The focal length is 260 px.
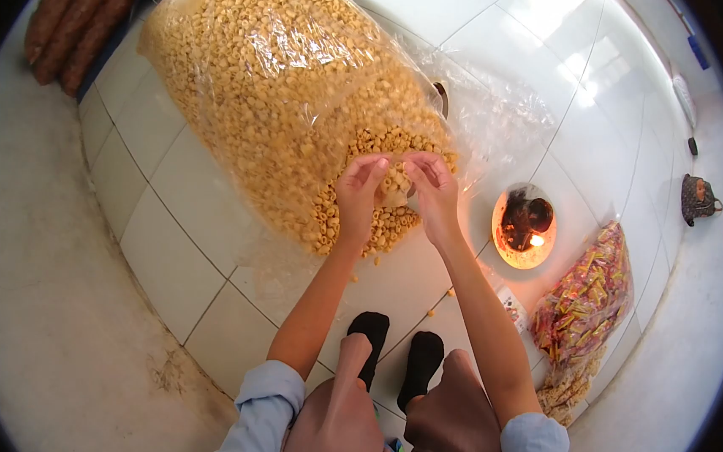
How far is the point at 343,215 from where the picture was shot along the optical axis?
0.332 metres

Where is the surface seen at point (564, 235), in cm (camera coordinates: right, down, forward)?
(56.4, 2.1, 55.5)

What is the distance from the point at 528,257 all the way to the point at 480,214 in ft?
0.546

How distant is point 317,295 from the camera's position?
317 mm

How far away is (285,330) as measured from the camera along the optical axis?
0.988 feet

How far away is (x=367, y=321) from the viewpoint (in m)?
0.539

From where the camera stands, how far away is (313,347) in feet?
0.993

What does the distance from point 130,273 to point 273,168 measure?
1.978 ft

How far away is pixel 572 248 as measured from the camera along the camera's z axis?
552 mm

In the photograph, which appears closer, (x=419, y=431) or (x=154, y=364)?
(x=419, y=431)

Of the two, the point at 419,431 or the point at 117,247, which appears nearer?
the point at 419,431

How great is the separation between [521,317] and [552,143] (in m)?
0.469

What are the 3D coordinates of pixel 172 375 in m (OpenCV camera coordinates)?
(-0.490, 0.387, 0.454)

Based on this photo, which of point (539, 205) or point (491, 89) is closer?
point (539, 205)

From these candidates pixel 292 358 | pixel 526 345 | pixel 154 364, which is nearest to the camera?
pixel 292 358

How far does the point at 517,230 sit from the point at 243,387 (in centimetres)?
60.4

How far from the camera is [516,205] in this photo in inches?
21.01

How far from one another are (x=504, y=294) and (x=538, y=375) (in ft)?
1.105

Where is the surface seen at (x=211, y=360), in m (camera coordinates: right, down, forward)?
(-0.405, 0.363, 0.547)

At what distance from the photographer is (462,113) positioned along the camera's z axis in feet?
1.598

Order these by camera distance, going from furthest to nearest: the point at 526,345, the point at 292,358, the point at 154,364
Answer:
the point at 526,345 → the point at 154,364 → the point at 292,358

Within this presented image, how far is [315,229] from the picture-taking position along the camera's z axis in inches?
18.56

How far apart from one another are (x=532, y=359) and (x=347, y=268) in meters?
0.625
